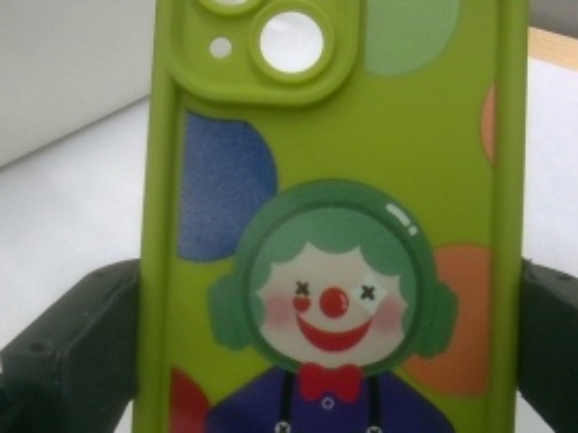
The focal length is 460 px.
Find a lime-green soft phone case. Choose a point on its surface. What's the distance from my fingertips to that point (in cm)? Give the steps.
Where the fingertips would meet: at (316, 287), depth ≈ 11.2 cm
Lime-green soft phone case: at (328, 278), depth ≈ 8.1 cm
Ahead = object depth − fingertip depth = 8.1 − 11.2 = -3.1 cm
Right of the fingertips ≈ 0.0 cm
Down from the fingertips ≈ -0.4 cm
Straight-line distance = √(ahead² + right² + down²) = √((-3.1)² + 0.0² + (-0.4)²) = 3.1 cm
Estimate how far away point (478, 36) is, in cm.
8.4
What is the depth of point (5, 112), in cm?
26.5
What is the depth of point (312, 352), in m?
0.08
